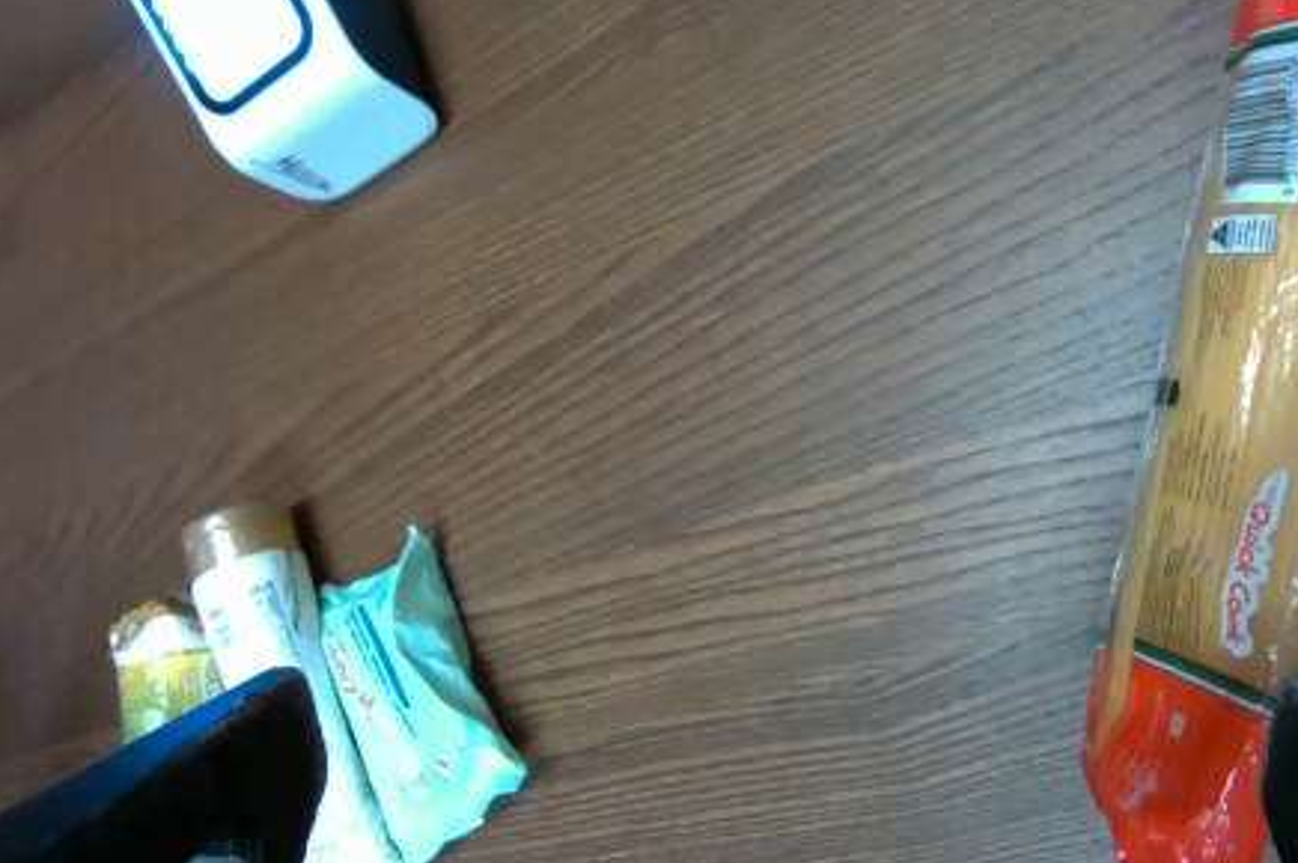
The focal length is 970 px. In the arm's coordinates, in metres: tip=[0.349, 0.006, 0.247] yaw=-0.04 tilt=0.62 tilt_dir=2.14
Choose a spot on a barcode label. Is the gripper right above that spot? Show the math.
Barcode label: pixel (1254, 150)
Spot straight below the gripper: (1078, 522)
Offset right in the picture ≈ 0.056 m
Offset up in the picture ≈ 0.110 m
Picture right, in the arm's axes = (cos(yaw), sin(yaw)) = (cos(-0.04), sin(-0.04)) = (0.999, -0.040)
Picture up, in the arm's axes = (-sin(yaw), cos(yaw)) = (0.040, 0.999)
Move = offset right × picture right + offset up × picture up = 0.056 × (0.999, -0.040) + 0.110 × (0.040, 0.999) = (0.060, 0.108) m
Target = tip + move = (0.349, 0.006) + (0.060, 0.108) = (0.409, 0.114) m
Distance to move = √(0.060² + 0.108²) = 0.124 m
Lined up (within 0.02 m)? 0.124 ≥ 0.02, so no
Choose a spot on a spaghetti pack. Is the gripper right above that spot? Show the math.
Spaghetti pack: pixel (1293, 376)
Spot straight below the gripper: (1078, 522)
Offset right in the picture ≈ 0.063 m
Offset up in the picture ≈ 0.046 m
Picture right, in the arm's axes = (cos(yaw), sin(yaw)) = (cos(-0.04), sin(-0.04)) = (0.999, -0.040)
Picture up, in the arm's axes = (-sin(yaw), cos(yaw)) = (0.040, 0.999)
Move = offset right × picture right + offset up × picture up = 0.063 × (0.999, -0.040) + 0.046 × (0.040, 0.999) = (0.065, 0.043) m
Target = tip + move = (0.349, 0.006) + (0.065, 0.043) = (0.414, 0.049) m
Distance to move = √(0.065² + 0.043²) = 0.078 m
Lined up (within 0.02 m)? 0.078 ≥ 0.02, so no
